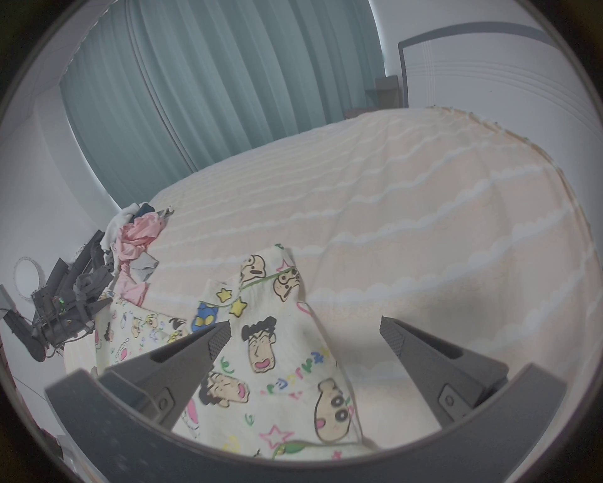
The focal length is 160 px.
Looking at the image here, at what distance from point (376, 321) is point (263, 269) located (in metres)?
0.138

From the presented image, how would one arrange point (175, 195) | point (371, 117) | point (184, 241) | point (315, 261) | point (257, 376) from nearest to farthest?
point (257, 376) < point (315, 261) < point (184, 241) < point (371, 117) < point (175, 195)

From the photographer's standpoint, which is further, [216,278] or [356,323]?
[216,278]

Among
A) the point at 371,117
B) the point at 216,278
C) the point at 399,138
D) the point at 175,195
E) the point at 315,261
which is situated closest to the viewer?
the point at 315,261

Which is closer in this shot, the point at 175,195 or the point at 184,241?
the point at 184,241

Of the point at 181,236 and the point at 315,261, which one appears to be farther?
the point at 181,236

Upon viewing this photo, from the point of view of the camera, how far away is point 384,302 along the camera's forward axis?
5.71 inches

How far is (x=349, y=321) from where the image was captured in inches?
5.78

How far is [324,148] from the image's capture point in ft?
1.565

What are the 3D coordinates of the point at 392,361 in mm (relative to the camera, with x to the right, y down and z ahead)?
(78, 103, 109)

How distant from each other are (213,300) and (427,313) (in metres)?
0.248

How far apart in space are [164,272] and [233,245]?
19.9cm

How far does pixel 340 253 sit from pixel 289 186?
0.802ft

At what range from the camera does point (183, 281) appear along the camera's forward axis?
260 millimetres

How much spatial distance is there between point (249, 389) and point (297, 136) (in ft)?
3.266

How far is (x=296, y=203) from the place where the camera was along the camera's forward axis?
0.319m

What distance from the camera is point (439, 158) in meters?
0.190

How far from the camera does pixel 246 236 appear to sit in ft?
0.967

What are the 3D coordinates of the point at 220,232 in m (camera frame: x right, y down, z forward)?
(-0.178, -0.020, 0.335)

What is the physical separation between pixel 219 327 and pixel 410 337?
3.95 inches

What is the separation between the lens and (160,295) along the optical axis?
252 millimetres

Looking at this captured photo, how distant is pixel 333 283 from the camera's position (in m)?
0.180

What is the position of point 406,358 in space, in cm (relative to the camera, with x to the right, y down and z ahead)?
(5.4, 6.0, 6.3)
